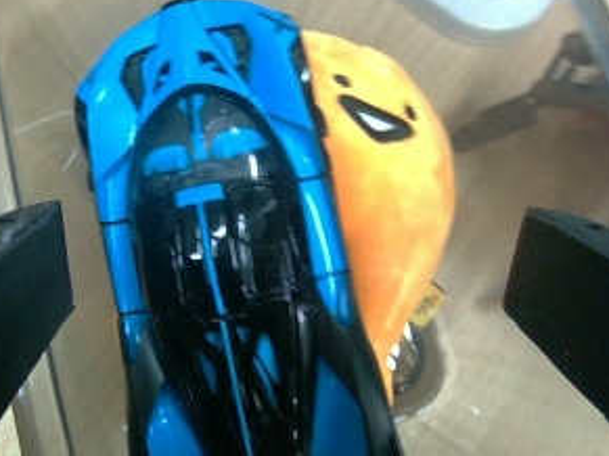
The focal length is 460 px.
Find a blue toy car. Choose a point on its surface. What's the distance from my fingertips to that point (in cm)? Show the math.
Where the fingertips would meet: pixel (283, 235), depth ≈ 11.4 cm
Blue toy car: pixel (250, 358), depth ≈ 10.8 cm
Forward = object depth − fingertip depth = 10.8 − 11.4 = -0.6 cm
Right of the fingertips ≈ -0.8 cm
Down from the fingertips ≈ 2.9 cm
Distance = √(forward² + right² + down²) = √((-0.6)² + (-0.8)² + 2.9²) = 3.1 cm
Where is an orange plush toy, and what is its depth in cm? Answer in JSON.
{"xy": [388, 147], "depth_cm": 14.2}
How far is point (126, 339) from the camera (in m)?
0.117
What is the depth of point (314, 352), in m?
0.107
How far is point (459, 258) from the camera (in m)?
0.235
